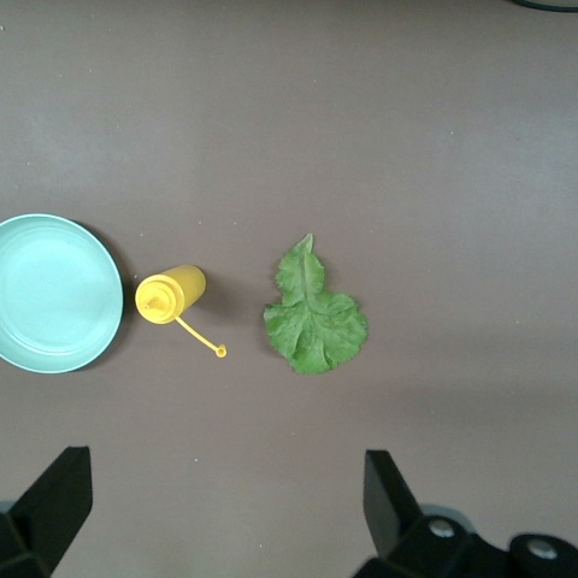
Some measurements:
Query: how far forward along the gripper's pointing direction is the lettuce located at <313, 317> relative to the finger tips
In centimetres, please. Format: JSON
Result: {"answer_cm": 40.7}
Query: In this picture, the lettuce located at <313, 317> is left of the gripper or right? Format: JSON
Result: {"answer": "right"}
